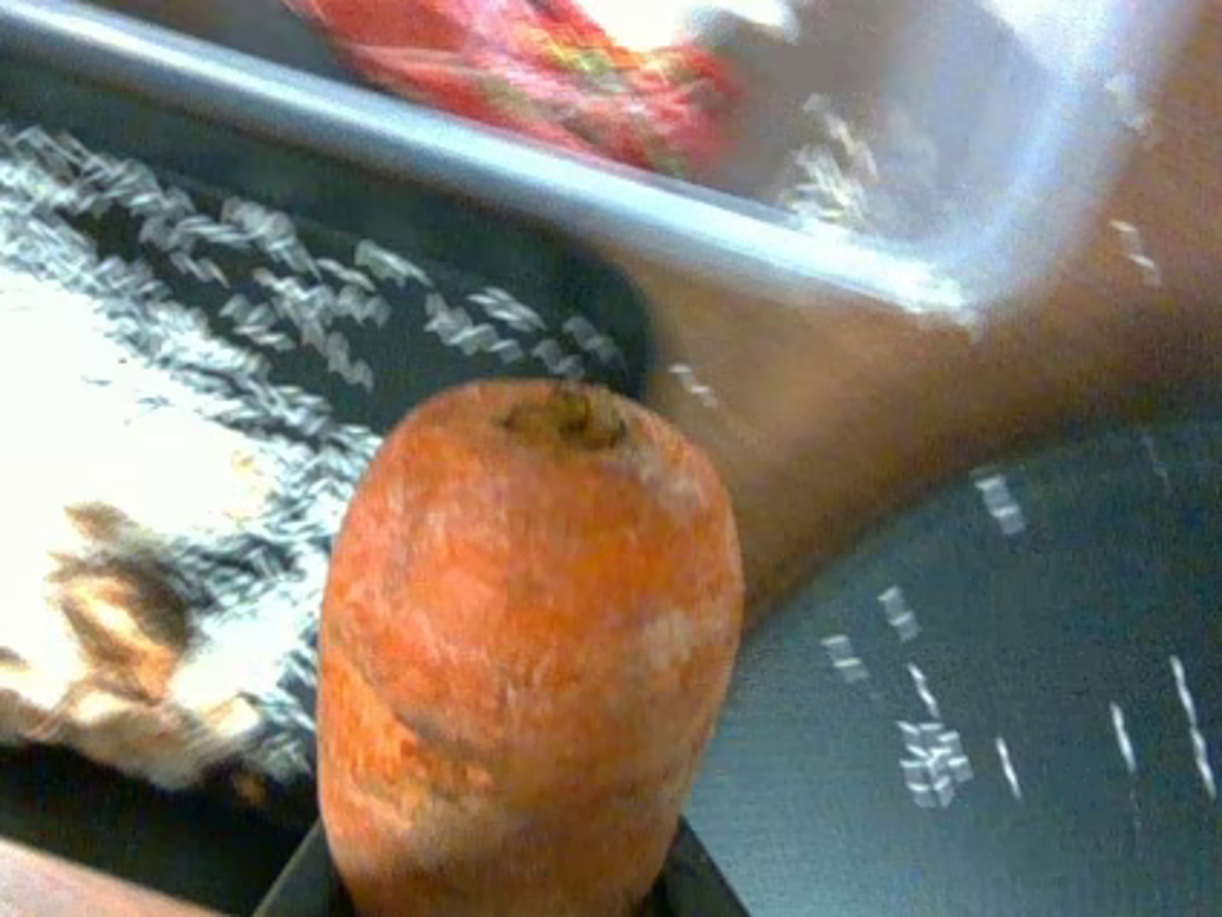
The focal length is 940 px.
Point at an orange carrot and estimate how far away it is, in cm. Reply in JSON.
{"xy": [537, 578], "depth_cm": 6.3}
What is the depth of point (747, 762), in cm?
26.9
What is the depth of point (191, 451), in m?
0.266
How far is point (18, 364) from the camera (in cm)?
26.3
